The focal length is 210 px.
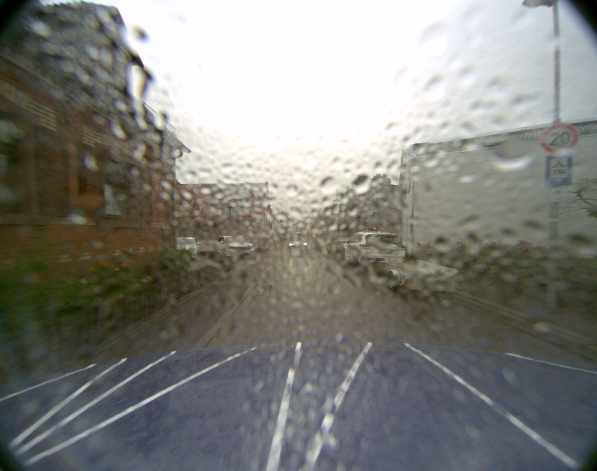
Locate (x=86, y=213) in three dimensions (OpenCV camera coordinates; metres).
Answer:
(-4.45, -0.51, 4.38)

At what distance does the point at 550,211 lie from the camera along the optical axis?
872 cm

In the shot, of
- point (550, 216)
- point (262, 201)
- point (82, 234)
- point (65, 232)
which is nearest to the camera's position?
point (65, 232)

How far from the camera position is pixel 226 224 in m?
23.0

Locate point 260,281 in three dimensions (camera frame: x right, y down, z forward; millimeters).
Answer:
(-1390, 1567, 7489)

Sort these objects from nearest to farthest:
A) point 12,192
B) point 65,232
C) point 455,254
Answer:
point 12,192
point 65,232
point 455,254

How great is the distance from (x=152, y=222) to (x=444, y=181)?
40.2 feet

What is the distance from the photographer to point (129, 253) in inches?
217

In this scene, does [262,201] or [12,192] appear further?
[262,201]

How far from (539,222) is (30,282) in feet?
48.7

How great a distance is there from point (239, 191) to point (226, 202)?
3.10 m

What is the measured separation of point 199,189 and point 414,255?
25.4 meters

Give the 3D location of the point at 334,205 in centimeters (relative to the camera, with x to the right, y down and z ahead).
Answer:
(877, -813, 5355)

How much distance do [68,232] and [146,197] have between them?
2270 mm

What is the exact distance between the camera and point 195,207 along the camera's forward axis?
24.4 metres

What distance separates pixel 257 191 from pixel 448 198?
803 inches

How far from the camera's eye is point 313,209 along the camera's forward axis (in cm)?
7421

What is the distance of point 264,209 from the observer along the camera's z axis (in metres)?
24.3

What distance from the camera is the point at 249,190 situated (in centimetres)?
2597

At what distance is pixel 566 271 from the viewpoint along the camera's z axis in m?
4.42

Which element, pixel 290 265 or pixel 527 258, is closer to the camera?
pixel 527 258

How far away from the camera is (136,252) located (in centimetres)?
580

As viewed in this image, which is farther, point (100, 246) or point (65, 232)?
point (100, 246)
